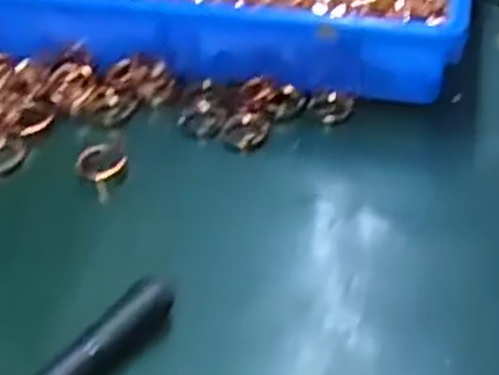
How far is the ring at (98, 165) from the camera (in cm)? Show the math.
Edge pixels: (75, 163), (127, 163)
Physical span ≈ 3.0 cm
Span in pixels = 127 − 75 = 52 px
Focal length ≈ 850 px
Distance = focal length × physical span / span in pixels = 850 × 3.0 / 52 = 49.0 cm
